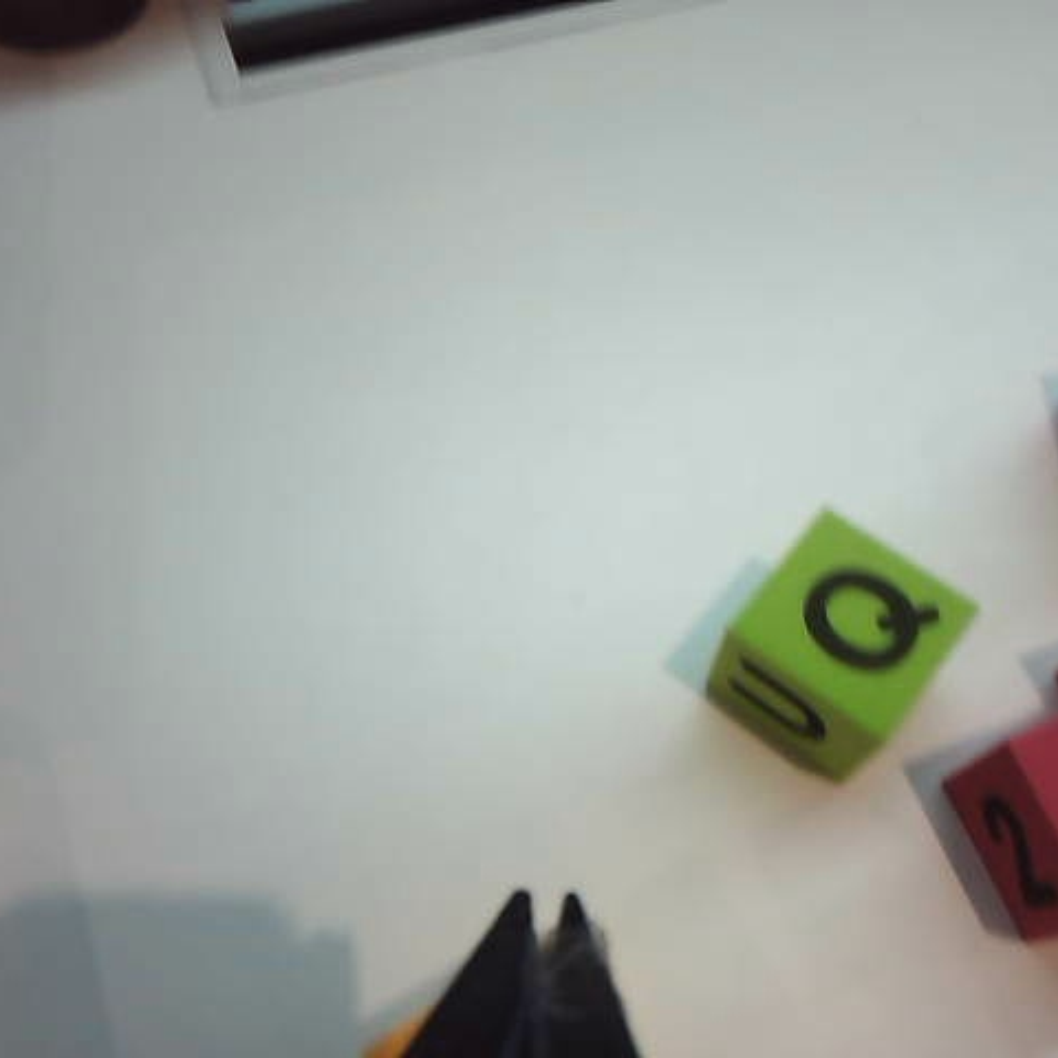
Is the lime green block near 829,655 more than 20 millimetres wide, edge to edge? Yes
